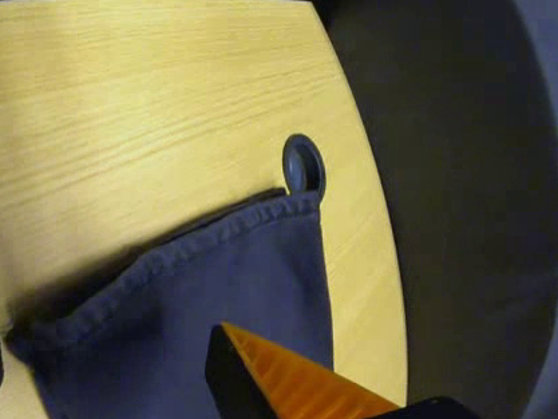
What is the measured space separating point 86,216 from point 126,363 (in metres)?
0.081

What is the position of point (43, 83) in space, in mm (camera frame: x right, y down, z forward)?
(-108, -68, 171)

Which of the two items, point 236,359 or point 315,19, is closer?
point 236,359

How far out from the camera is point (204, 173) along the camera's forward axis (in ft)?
0.820

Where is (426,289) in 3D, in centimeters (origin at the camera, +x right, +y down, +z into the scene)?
(15.9, 9.3, 42.4)

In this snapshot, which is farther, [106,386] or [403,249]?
[403,249]

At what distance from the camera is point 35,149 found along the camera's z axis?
16.5 cm

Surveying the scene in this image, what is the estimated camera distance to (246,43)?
308mm

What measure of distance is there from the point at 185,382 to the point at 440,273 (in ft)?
0.947

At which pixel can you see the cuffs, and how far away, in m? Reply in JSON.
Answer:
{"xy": [161, 332], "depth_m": 0.193}

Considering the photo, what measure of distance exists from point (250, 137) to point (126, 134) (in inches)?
3.95

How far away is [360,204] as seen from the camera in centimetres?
40.2

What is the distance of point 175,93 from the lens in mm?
242

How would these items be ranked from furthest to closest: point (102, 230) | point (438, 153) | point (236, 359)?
point (438, 153), point (102, 230), point (236, 359)

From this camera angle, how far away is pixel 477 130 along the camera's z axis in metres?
0.324

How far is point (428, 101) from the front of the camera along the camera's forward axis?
34.4 centimetres

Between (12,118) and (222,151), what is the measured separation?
13.5 centimetres

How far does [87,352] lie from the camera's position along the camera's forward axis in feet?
0.532
